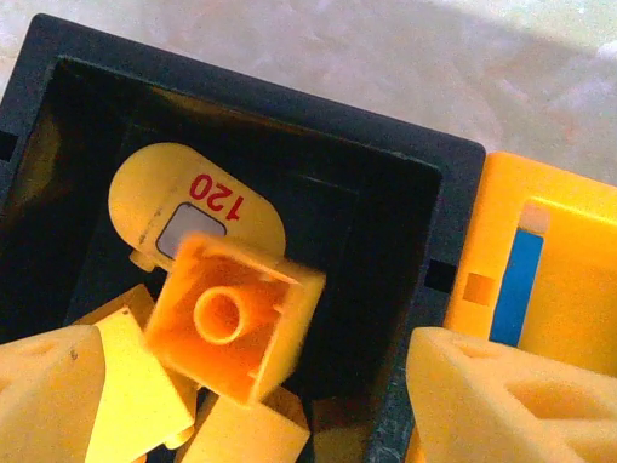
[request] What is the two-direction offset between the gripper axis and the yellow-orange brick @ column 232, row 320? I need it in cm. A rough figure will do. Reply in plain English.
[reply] To center the yellow-orange brick @ column 232, row 320 on the tool axis, the gripper moves 1 cm left and 3 cm down.
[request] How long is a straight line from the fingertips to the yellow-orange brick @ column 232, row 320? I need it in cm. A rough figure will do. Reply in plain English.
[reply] The yellow-orange brick @ column 232, row 320 lies roughly 4 cm from the fingertips.
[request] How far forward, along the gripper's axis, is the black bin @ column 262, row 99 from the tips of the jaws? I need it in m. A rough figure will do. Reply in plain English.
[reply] The along-axis distance from the fingertips to the black bin @ column 262, row 99 works out to 0.04 m.
